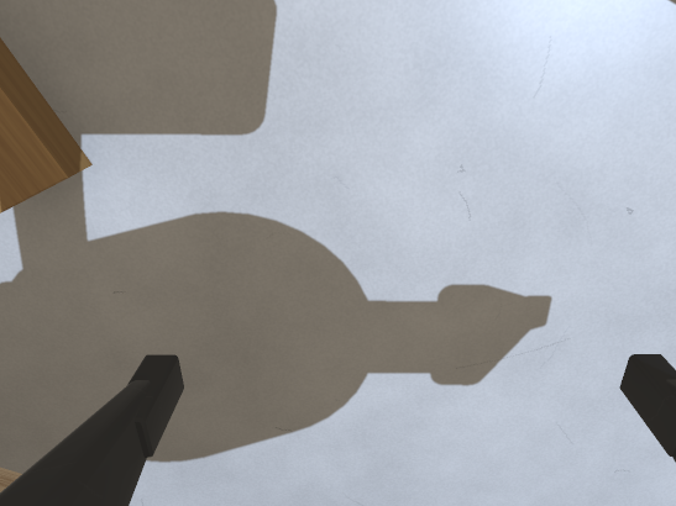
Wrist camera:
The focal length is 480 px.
Question: What's the along-axis gap between the gripper tips and the block? Give it in inches. Return JSON.
Answer: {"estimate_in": 0.8}

Question: What's the along-axis gap between the gripper tips and the point at [659, 161]? Give it in inches. Return JSON.
Answer: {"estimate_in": 1.1}

Question: What's the along-axis gap between the gripper tips and the point at [475, 207]? Give it in inches. Return JSON.
Answer: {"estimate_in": 1.2}

Question: What's the along-axis gap between the gripper tips and the point at [384, 486]? Give it in inches. Return JSON.
Answer: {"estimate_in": 1.2}

Question: In the wrist camera image, what side-to-side and up-down translation aligns the tool tip with the block? Give it in inches. Return JSON. Count right and down as positive.
Answer: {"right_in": -3.2, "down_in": -1.9}

Question: what correction lines the end effector up with the point at [659, 161]? horizontal and vertical
Give it in inches. Return JSON. Positive means right and down.
Answer: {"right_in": 2.3, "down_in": -1.4}

